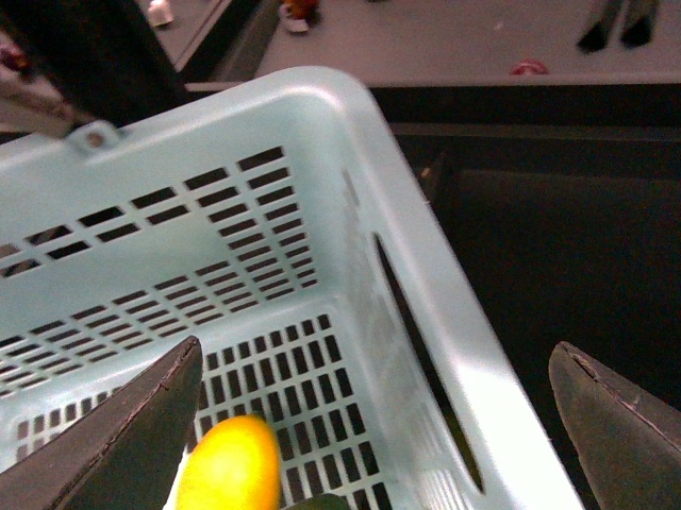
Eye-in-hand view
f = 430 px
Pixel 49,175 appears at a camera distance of 0.20 meters.
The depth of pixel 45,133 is 0.18 meters.
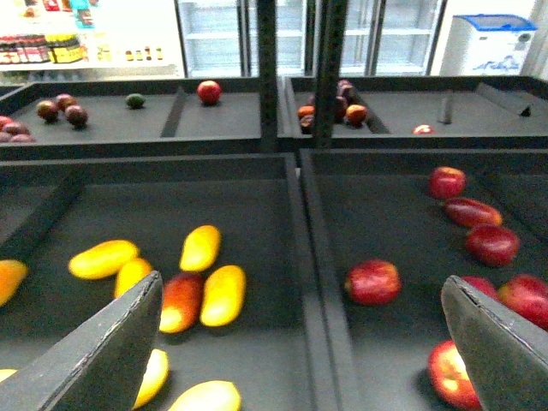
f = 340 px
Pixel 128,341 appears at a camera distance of 0.08 meters.
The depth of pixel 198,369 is 0.49 meters.
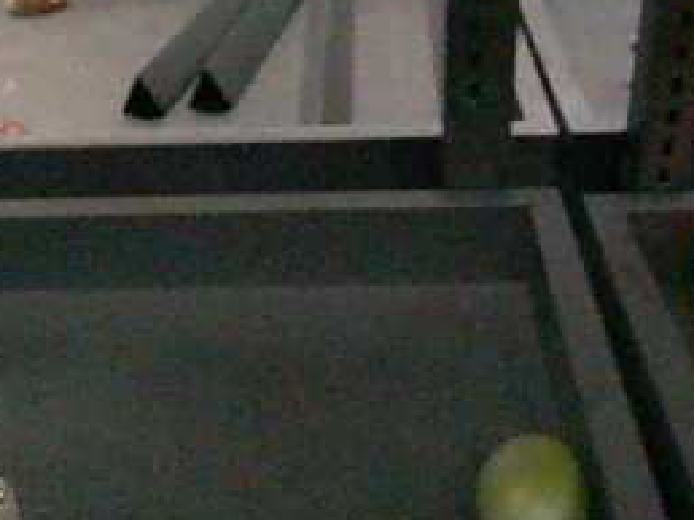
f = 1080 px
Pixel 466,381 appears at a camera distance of 0.75 meters.
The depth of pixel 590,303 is 0.71 meters.
